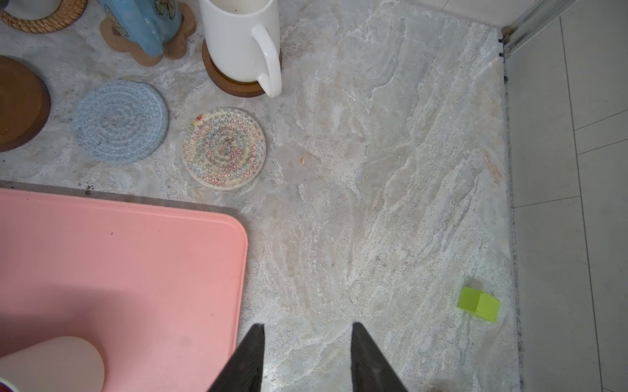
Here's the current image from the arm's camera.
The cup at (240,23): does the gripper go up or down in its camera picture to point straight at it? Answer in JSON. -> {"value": "up"}
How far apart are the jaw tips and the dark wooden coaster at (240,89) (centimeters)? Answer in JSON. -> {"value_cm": 30.4}
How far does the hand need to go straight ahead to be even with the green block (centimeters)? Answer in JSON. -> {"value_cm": 14.4}
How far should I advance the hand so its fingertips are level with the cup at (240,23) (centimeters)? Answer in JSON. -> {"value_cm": 22.4}
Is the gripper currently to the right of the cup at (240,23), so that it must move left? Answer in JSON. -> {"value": true}
